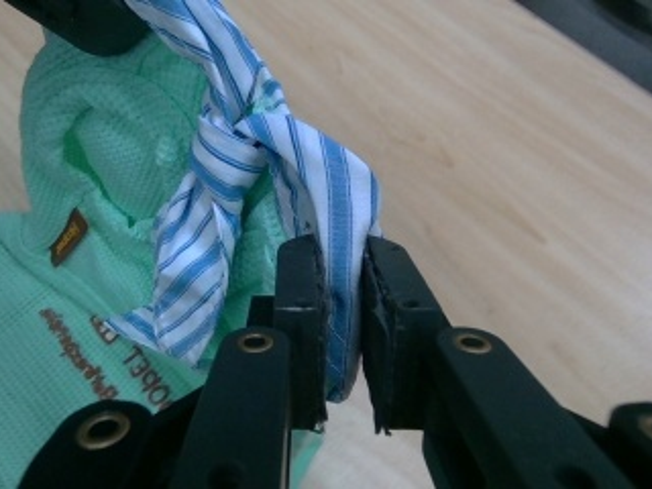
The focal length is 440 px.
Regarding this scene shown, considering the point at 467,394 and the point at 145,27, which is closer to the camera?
the point at 467,394

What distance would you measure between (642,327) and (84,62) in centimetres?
29.4

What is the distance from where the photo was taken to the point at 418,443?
204 mm

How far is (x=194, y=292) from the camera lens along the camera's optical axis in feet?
0.313

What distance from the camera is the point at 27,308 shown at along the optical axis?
188 mm

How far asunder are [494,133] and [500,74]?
6.1 cm

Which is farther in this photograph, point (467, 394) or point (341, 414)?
point (341, 414)

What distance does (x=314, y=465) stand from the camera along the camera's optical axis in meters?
0.191

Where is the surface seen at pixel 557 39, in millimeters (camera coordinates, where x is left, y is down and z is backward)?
(-184, -164, -363)

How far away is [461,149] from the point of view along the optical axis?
0.290 meters

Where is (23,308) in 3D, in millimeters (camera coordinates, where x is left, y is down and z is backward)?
(134, 29, -188)

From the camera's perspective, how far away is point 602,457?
49 millimetres

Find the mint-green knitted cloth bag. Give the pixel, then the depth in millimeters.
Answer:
[1,337], 182 millimeters

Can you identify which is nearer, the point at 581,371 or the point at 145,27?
the point at 145,27

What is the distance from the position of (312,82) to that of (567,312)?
207 mm

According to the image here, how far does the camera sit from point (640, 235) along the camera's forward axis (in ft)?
0.933

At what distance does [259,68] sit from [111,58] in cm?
5.3

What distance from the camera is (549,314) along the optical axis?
0.247 m
